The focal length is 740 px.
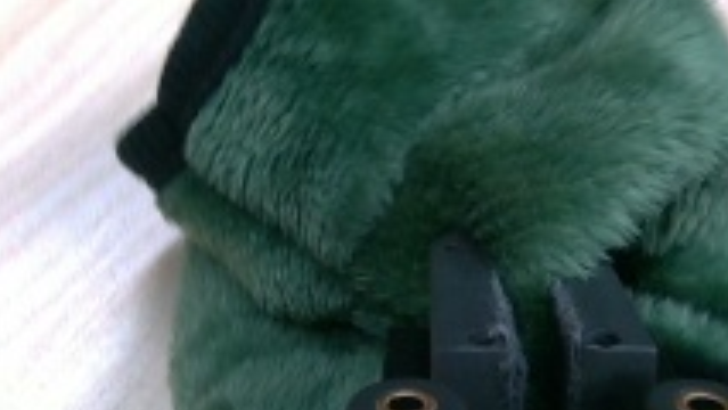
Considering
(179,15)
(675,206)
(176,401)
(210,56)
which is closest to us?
(675,206)

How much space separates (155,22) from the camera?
0.191 meters

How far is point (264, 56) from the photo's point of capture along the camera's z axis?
115 mm

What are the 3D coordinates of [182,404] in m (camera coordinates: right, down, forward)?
(-0.030, 0.034, 0.126)

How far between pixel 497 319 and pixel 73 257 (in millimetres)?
104

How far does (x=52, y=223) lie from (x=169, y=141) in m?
0.051

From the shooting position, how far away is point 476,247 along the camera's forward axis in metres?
0.096

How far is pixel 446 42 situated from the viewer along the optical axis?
12.1 cm

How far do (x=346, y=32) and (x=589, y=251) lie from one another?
63mm

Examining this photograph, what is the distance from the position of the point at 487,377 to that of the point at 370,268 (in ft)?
0.109

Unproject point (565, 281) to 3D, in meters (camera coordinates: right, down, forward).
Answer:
(0.024, 0.009, 0.087)

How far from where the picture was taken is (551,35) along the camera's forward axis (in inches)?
4.48

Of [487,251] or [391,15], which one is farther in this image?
[391,15]

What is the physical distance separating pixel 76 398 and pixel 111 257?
0.029 m

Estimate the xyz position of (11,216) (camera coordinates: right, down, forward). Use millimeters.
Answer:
(-70, 3, 157)

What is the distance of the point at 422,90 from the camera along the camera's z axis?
0.410 ft

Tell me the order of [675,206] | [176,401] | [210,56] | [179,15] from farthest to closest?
[179,15] → [176,401] → [210,56] → [675,206]

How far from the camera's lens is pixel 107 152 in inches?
6.68

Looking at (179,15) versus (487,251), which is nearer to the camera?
(487,251)

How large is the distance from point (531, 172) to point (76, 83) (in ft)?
0.400

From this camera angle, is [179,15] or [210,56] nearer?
[210,56]

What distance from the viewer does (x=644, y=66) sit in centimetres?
9.4

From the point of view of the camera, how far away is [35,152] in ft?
0.544
